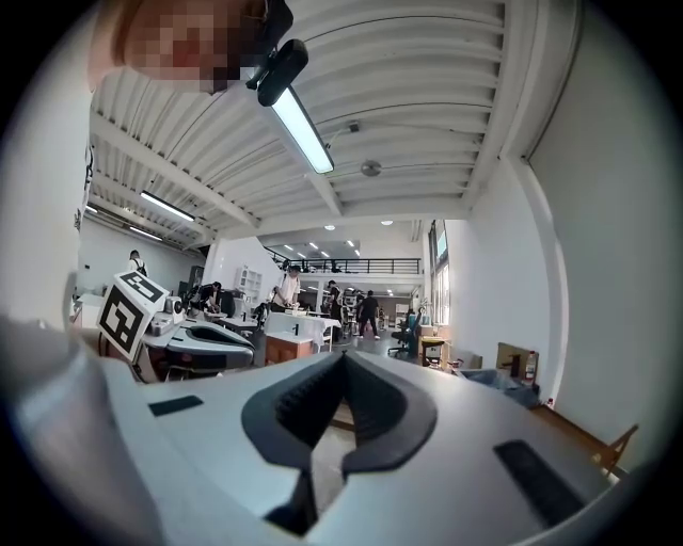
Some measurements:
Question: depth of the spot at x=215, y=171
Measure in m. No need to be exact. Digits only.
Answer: 1.8

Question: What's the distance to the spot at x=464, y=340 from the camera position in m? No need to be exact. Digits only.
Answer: 2.1

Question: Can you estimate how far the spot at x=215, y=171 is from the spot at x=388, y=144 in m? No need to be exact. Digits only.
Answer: 2.4

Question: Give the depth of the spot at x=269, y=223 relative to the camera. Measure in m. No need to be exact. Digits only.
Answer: 3.1

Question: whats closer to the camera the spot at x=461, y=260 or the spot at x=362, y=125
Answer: spot at x=362, y=125

